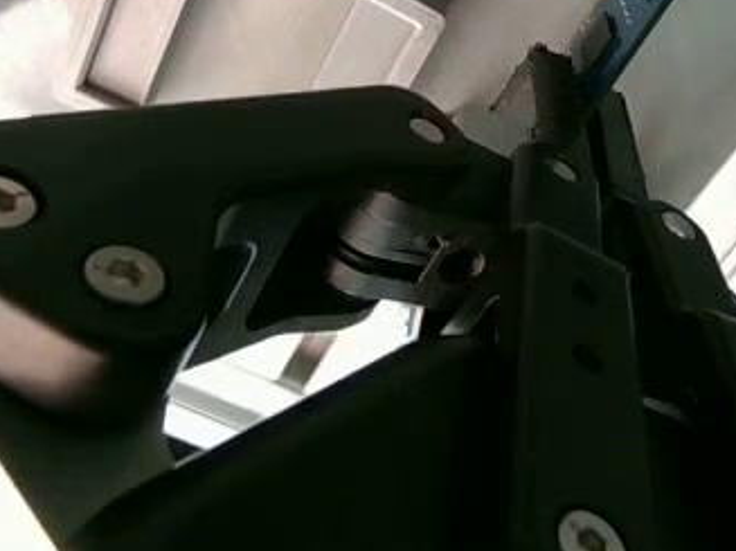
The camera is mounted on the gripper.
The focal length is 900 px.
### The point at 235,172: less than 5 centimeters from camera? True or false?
false

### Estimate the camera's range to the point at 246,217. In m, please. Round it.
0.10 meters

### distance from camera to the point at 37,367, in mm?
77 millimeters

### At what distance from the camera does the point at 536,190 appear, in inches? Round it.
5 inches

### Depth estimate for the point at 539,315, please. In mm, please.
88 millimeters

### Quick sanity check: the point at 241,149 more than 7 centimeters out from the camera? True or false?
true

